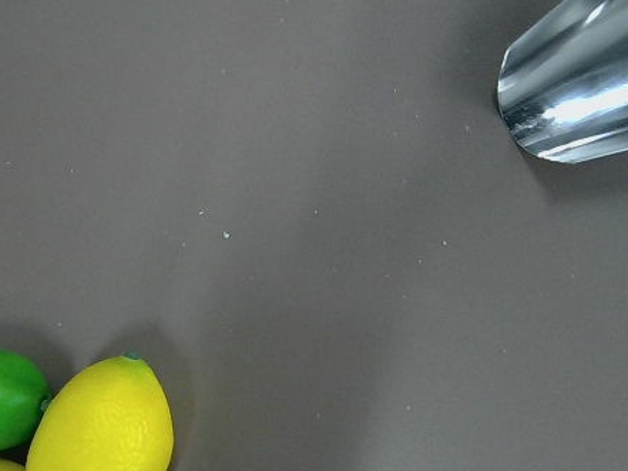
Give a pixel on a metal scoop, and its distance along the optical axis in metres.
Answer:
(627, 67), 0.326 metres

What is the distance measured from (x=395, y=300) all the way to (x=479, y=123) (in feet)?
0.345

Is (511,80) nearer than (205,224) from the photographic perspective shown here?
Yes

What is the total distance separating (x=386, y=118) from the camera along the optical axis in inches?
14.09

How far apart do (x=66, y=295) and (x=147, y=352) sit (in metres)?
0.058

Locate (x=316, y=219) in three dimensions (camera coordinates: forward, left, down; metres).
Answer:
(0.359, -0.002, -0.009)

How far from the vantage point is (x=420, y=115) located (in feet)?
1.166

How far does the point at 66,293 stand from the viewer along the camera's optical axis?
376 millimetres

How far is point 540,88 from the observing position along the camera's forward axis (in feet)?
1.106

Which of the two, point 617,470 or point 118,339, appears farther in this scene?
point 118,339

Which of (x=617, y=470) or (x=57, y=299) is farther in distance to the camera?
(x=57, y=299)

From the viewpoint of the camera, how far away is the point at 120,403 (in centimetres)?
31.9

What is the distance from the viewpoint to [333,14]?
1.201 feet

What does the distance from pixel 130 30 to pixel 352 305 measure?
207mm

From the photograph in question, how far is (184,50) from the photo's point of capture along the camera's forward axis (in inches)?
14.84

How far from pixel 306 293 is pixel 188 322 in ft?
0.221

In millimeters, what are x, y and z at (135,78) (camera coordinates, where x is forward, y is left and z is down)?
(379, 104, -92)

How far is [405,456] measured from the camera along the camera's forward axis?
0.345 metres
